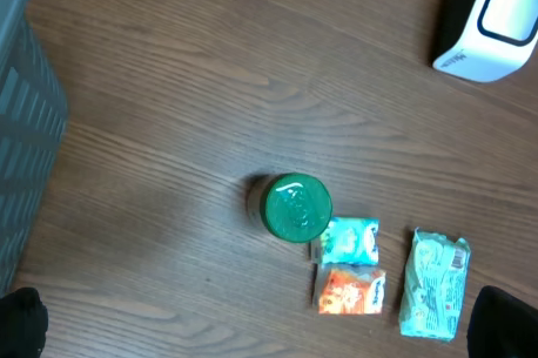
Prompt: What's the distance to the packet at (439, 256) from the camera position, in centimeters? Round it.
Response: 45

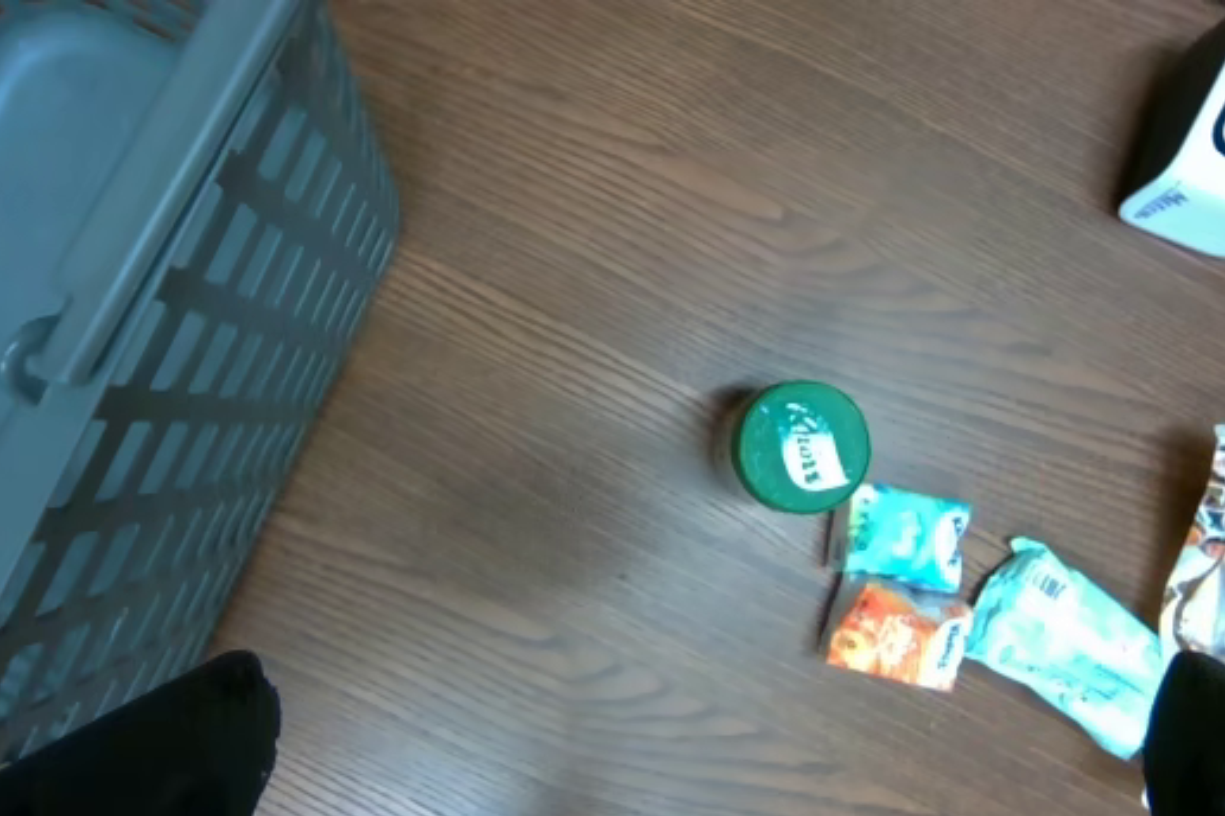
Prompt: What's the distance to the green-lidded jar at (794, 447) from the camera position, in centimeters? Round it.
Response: 37

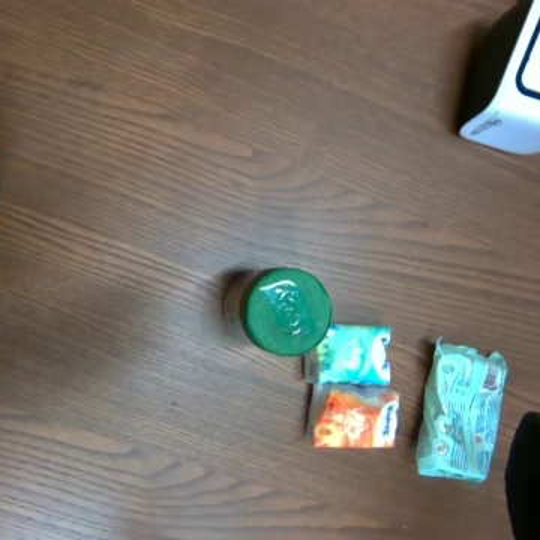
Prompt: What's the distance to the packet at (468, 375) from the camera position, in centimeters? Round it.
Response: 45

